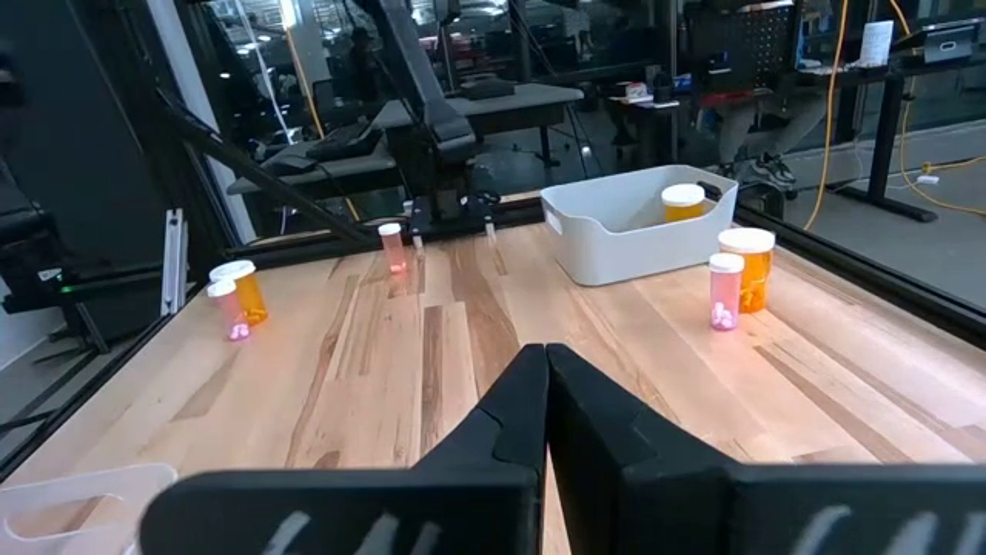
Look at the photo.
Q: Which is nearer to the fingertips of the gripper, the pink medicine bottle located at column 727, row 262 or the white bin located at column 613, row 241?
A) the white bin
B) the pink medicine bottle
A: B
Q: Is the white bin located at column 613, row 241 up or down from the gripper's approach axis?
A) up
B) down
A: B
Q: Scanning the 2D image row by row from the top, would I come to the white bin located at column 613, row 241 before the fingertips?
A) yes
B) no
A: A
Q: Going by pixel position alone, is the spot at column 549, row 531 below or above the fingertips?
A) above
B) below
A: B
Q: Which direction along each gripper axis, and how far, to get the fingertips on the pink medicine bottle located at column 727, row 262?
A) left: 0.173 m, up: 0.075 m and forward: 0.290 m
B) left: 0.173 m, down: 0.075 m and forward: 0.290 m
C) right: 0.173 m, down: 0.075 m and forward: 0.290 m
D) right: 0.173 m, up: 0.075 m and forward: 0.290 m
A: C
